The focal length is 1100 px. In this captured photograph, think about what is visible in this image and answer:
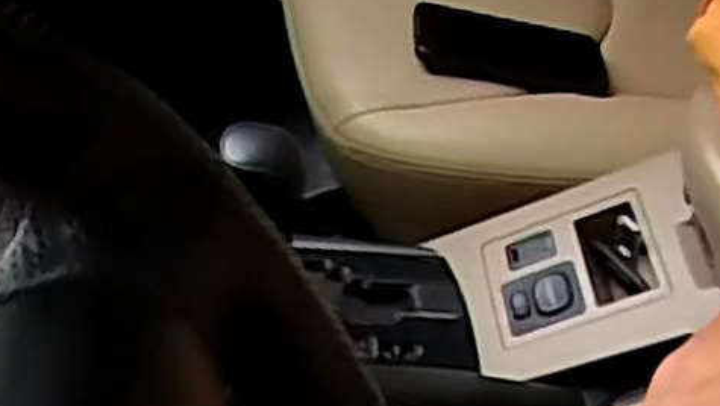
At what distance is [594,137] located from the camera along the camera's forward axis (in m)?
0.83

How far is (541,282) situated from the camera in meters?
0.73

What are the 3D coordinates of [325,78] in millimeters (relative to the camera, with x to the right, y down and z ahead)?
(-27, -97, 848)

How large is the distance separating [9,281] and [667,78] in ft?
2.62

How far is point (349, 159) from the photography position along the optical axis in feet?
2.80

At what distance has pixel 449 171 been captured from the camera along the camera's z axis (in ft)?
2.72

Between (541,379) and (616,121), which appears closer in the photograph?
(541,379)

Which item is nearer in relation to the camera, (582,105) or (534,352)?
(534,352)

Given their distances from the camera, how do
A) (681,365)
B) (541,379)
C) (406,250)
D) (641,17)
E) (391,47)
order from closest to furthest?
(681,365)
(541,379)
(406,250)
(391,47)
(641,17)

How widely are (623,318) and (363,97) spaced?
270mm

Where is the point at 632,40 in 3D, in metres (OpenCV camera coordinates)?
(0.251, -0.150, 1.013)

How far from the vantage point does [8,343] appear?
0.722 ft

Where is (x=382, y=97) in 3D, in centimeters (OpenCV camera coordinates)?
(1.7, -8.1, 84.4)

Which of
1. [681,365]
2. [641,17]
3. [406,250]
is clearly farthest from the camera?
[641,17]

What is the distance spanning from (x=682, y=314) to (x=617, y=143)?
0.18 meters

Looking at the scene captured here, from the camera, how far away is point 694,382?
0.29 meters

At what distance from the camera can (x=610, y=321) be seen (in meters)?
0.69

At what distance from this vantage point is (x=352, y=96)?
2.766 ft

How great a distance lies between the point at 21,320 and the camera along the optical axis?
225mm

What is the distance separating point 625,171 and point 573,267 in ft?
0.28

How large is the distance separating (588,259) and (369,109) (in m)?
0.20

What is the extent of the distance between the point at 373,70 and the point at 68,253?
628mm

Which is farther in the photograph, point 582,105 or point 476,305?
point 582,105
